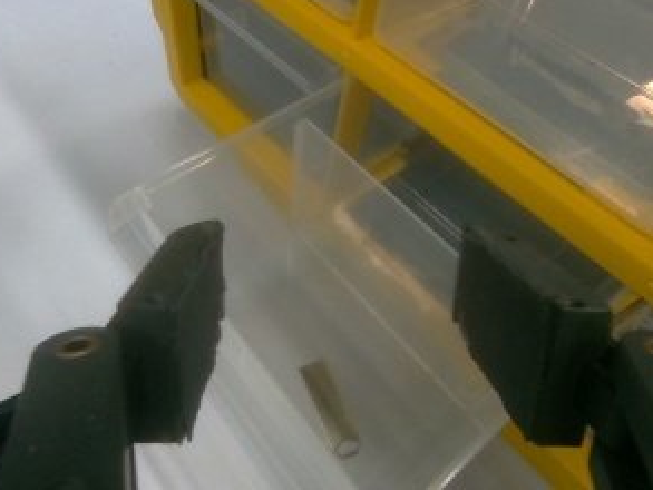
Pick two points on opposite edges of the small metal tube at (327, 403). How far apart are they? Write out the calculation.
Real size ≈ 4.2 cm
Opposite edges: (310, 363), (350, 454)
Size in pixels = √((350 − 310)² + (454 − 363)²) = 99 px
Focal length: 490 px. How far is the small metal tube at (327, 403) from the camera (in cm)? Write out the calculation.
Depth = focal length × real size ÷ size in pixels = 490 × 4.2 ÷ 99 = 20.8 cm
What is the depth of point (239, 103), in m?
0.28
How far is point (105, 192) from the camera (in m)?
0.28
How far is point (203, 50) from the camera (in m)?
0.28
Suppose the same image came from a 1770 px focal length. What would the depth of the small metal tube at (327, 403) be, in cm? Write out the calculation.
Depth = focal length × real size ÷ size in pixels = 1770 × 4.2 ÷ 99 = 75.1 cm
